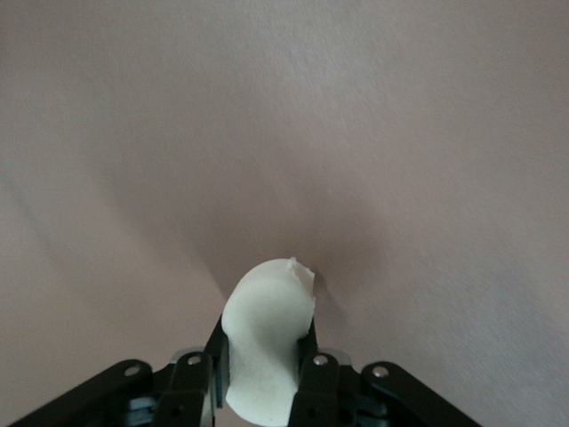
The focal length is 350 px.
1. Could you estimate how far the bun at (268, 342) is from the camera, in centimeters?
13.2 centimeters.
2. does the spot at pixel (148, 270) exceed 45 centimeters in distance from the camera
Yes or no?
No.
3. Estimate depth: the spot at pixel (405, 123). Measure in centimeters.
15.2 centimeters.
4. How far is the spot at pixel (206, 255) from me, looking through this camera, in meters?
0.182 meters.
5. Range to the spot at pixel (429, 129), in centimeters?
15.0 centimeters.
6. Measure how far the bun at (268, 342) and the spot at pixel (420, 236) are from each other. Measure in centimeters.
8.3 centimeters.
